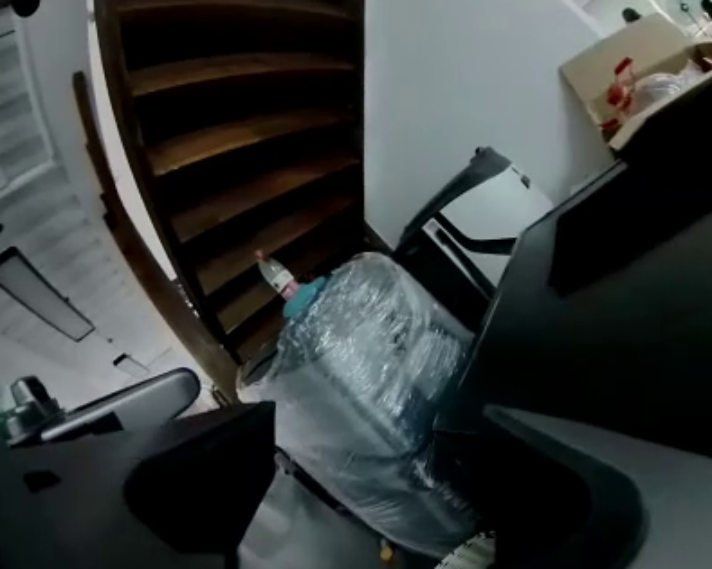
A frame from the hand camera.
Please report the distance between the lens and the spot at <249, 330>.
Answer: 1557 mm.
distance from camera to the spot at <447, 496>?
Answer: 502 mm.
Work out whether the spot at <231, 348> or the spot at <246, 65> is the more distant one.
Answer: The spot at <231, 348>.
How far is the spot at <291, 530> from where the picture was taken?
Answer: 1376 mm.
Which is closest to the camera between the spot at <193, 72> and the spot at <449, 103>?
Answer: The spot at <193, 72>.
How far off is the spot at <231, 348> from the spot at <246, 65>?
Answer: 1331 mm.
